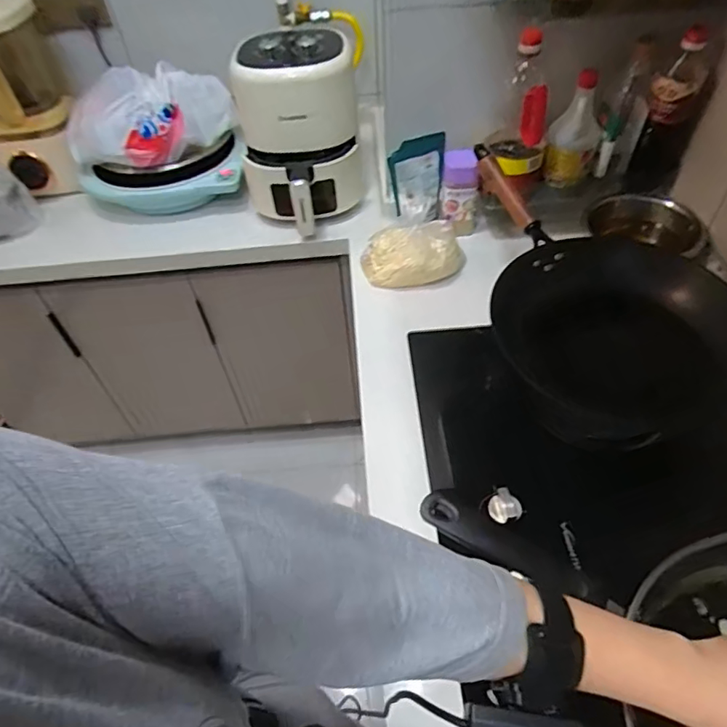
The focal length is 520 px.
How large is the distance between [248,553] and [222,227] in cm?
93.7

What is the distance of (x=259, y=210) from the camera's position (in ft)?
3.522

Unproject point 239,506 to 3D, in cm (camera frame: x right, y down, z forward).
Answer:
(-6.6, 7.6, 27.7)

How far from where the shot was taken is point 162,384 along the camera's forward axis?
1.335 m

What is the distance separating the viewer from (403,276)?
0.927 metres

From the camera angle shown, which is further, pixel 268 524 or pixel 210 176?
pixel 210 176

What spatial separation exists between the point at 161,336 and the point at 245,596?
1.082 metres

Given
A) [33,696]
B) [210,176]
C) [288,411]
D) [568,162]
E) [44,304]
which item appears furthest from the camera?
[288,411]

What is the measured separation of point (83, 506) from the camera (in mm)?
218

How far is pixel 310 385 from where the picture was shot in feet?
4.381

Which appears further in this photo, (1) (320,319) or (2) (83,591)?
(1) (320,319)

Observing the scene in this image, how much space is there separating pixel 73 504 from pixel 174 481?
5.6 cm

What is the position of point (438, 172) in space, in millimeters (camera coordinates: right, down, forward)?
(142, -359, 977)

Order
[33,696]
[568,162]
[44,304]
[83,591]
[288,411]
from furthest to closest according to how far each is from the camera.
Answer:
[288,411]
[44,304]
[568,162]
[83,591]
[33,696]

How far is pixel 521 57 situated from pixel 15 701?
0.951 metres

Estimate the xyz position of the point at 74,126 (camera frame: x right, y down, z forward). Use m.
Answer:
(-0.543, -0.446, 0.976)

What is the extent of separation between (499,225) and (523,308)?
38.1 cm

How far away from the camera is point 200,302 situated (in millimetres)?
1160

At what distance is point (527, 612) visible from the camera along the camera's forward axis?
12.72 inches

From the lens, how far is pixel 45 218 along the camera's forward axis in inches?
42.04

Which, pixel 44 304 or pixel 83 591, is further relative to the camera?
pixel 44 304

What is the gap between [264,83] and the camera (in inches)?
34.38

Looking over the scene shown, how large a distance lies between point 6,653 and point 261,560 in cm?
10.7
